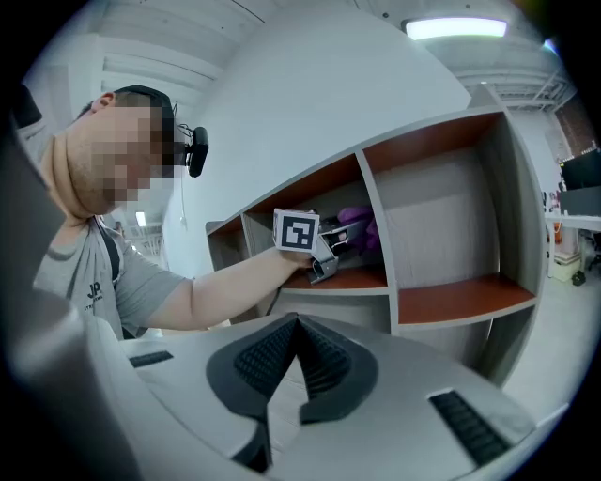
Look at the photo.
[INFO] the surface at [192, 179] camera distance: 100.0 centimetres
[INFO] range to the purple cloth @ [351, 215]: 25.8 centimetres
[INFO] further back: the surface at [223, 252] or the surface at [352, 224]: The surface at [223, 252]
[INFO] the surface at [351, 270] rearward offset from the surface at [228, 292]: 7.2 centimetres
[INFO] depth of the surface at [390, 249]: 17.4 centimetres
